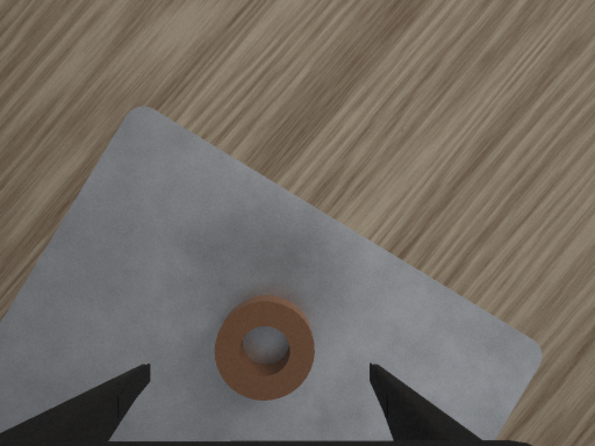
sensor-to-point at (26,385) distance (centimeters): 25.5
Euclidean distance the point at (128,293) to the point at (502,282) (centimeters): 25.7
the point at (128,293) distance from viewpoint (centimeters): 25.7
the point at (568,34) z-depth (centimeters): 26.5
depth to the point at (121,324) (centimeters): 25.7
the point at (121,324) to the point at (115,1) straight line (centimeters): 21.5
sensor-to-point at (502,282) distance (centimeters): 26.7
